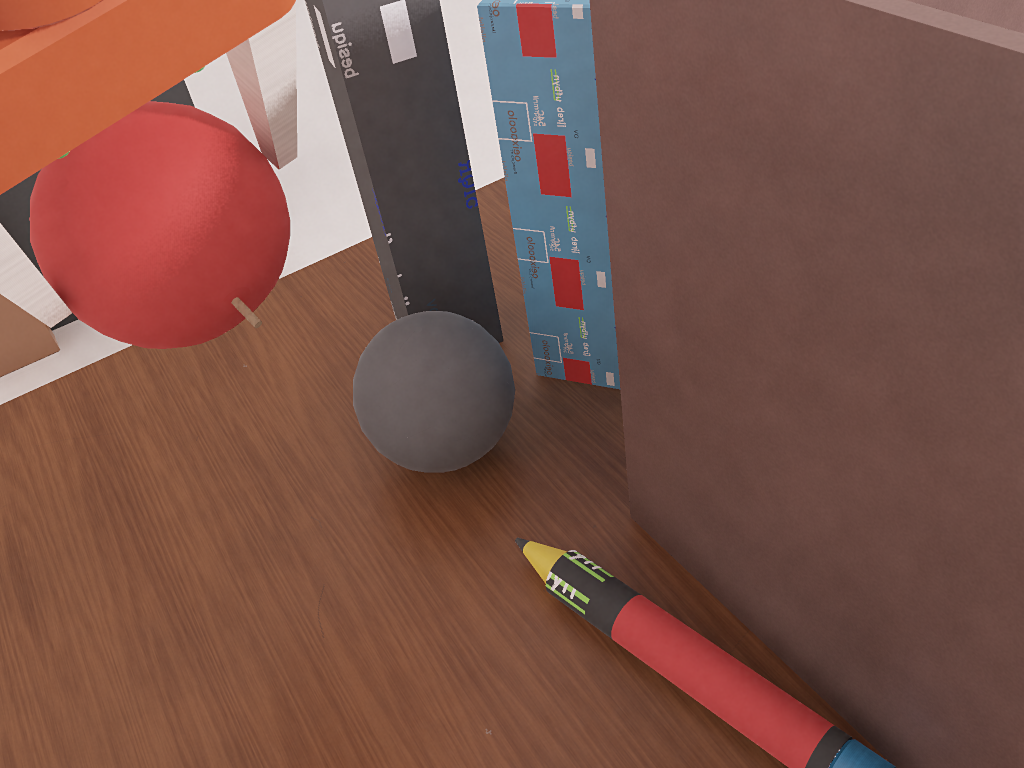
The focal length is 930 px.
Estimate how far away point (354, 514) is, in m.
0.384
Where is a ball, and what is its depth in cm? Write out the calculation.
Pixel: (433, 391)
Edges: (353, 392), (514, 392)
Size in pixels = 514 − 353 = 161 px
True size ≈ 6.4 cm
Distance from the camera = focal length × true size ÷ size in pixels = 930 × 6.4 ÷ 161 = 37.0 cm
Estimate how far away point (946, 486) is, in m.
0.202
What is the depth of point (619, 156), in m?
0.249
